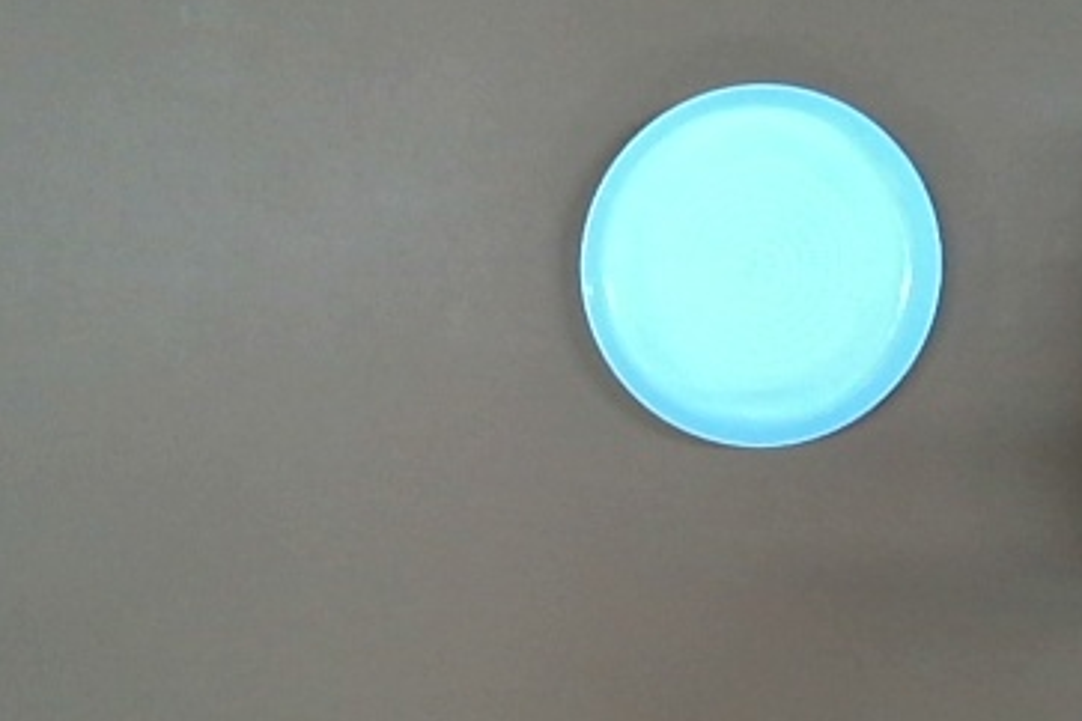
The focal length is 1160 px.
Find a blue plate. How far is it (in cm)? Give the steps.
Location: (758, 233)
Endpoints: (761, 84), (761, 445)
Apparent span = 445 - 84 = 361 px
Physical span: about 18.6 cm
Distance = focal length * physical span / apparent span = 1160 * 18.6 / 361 = 59.8 cm
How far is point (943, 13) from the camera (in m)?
0.600
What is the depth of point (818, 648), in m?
0.639
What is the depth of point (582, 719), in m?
0.642
